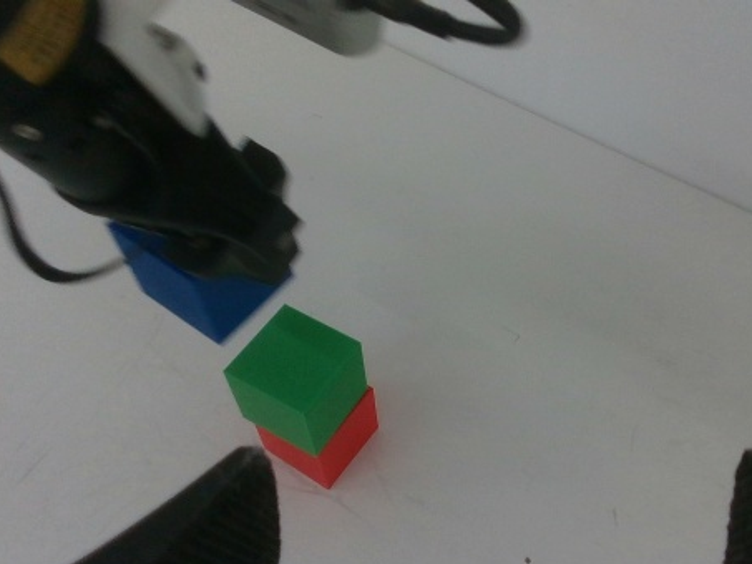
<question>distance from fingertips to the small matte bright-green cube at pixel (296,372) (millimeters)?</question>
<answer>Around 283 mm to the small matte bright-green cube at pixel (296,372).</answer>
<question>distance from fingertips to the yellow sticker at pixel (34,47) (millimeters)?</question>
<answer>Around 160 mm to the yellow sticker at pixel (34,47).</answer>
